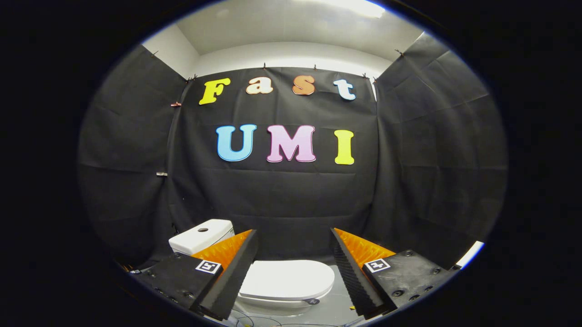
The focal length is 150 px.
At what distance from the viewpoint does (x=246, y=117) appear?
40.74 inches

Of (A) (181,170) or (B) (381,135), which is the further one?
(B) (381,135)

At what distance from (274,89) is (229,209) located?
115.6cm

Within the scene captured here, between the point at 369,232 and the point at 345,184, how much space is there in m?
0.520

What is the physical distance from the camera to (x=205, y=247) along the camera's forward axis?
0.356 m

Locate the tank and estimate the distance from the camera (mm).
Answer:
[202, 236], 397 mm

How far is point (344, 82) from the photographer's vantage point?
1.203 metres

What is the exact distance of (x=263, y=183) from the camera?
3.167 ft

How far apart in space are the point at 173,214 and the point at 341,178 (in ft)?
4.329

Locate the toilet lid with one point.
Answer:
(287, 279)

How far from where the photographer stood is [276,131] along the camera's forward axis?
3.384 ft

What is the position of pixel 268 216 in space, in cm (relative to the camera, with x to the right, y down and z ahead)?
(-18.2, 36.7, 95.0)

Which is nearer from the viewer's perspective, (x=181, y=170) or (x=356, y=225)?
(x=181, y=170)

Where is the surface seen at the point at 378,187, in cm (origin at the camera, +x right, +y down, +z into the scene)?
(64.0, 16.1, 101.6)

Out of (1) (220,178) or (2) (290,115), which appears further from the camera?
(2) (290,115)

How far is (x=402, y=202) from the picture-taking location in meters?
0.799

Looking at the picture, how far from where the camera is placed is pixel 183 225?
83.6cm

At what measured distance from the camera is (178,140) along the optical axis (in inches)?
36.28

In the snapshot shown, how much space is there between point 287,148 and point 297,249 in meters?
0.851
